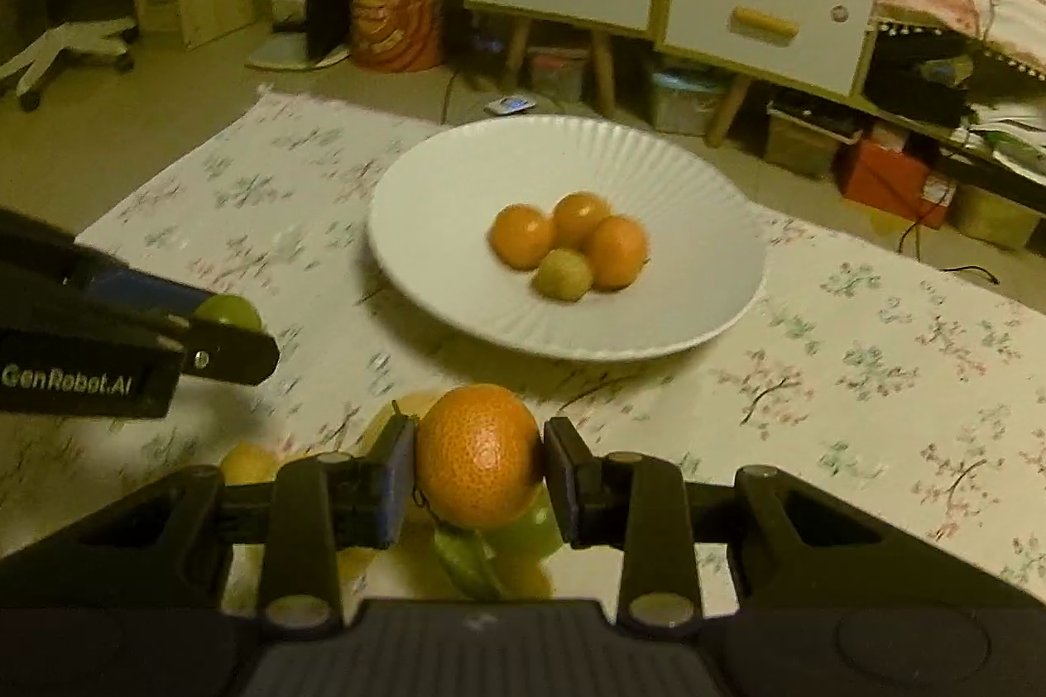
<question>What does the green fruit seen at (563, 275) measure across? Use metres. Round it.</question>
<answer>0.03 metres</answer>
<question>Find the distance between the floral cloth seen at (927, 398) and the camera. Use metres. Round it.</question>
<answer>0.27 metres</answer>
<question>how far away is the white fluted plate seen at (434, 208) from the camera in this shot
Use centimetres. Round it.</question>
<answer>35 centimetres</answer>
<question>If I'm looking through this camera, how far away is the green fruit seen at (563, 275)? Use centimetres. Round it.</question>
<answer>31 centimetres</answer>
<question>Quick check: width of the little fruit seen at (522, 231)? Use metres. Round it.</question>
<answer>0.03 metres</answer>
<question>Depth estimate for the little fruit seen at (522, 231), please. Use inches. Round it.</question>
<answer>13 inches</answer>
